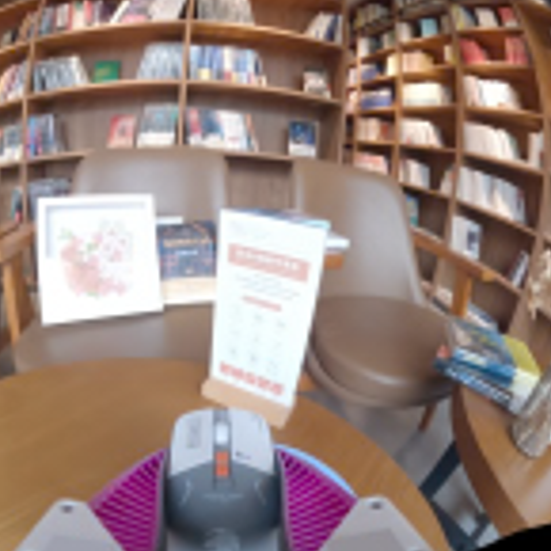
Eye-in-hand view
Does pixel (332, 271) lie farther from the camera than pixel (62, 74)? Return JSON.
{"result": false}
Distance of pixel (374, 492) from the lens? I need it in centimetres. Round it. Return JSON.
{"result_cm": 26}
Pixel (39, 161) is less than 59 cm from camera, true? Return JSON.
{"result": false}
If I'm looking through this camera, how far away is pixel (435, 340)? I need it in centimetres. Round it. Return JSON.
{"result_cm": 82}
